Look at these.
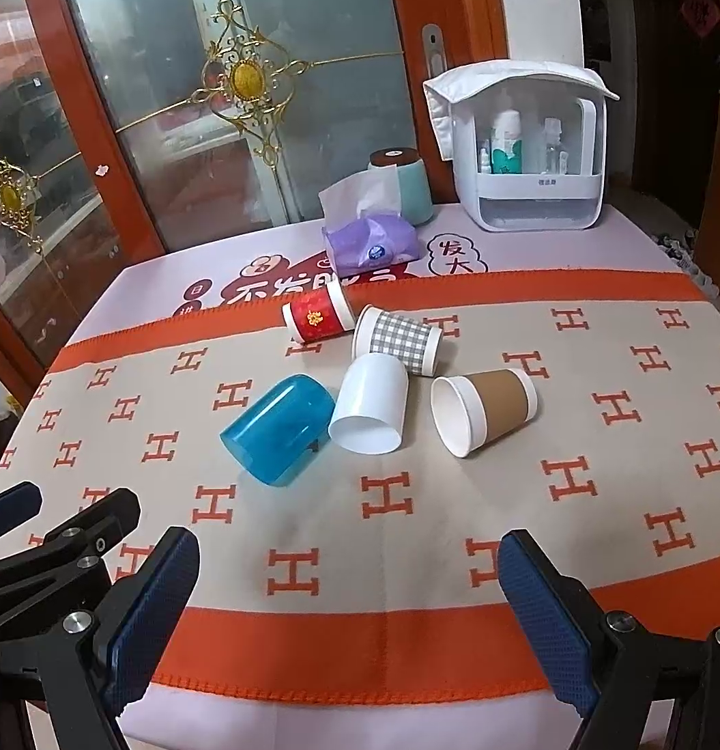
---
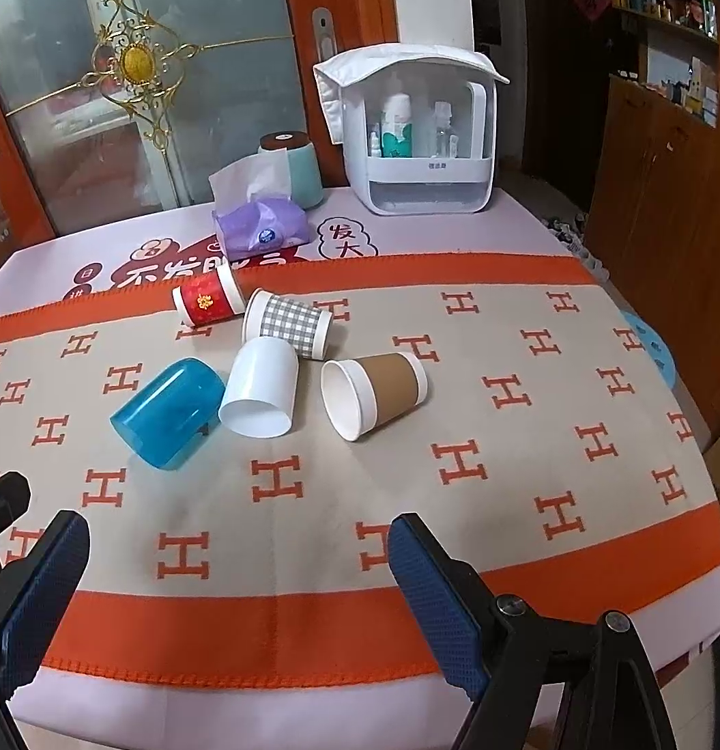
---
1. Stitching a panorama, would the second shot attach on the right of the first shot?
yes
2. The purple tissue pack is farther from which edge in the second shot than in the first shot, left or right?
right
